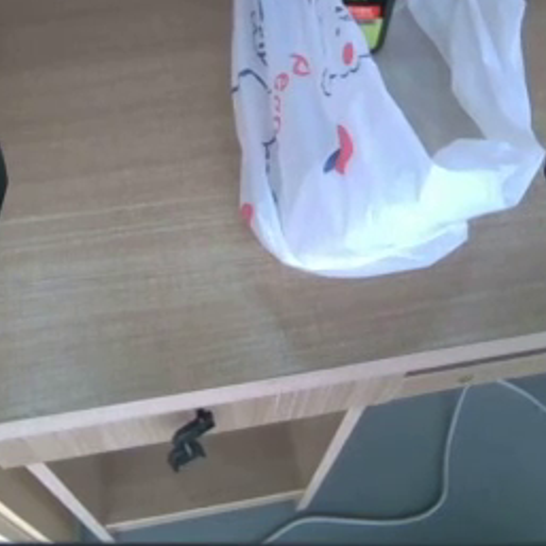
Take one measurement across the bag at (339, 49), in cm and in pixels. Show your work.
Physical size ≈ 20.1 cm
Endpoints: (231, 58), (520, 36)
Apparent size = √((520 - 231)² + (58 - 36)²) = 290 px
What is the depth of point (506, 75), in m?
0.460
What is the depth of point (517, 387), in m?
1.079
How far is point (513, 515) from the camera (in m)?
0.975
